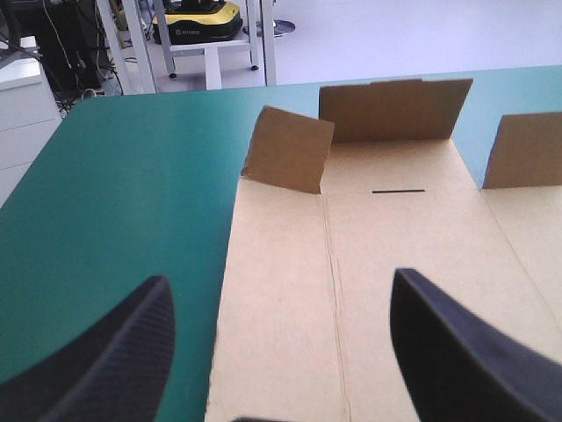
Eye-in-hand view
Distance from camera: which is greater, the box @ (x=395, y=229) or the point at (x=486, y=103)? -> The point at (x=486, y=103).
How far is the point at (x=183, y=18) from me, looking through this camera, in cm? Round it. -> 248 cm.
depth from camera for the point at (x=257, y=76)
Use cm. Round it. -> 237 cm.
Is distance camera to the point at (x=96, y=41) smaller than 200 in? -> Yes.
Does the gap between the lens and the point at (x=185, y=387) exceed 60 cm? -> No.
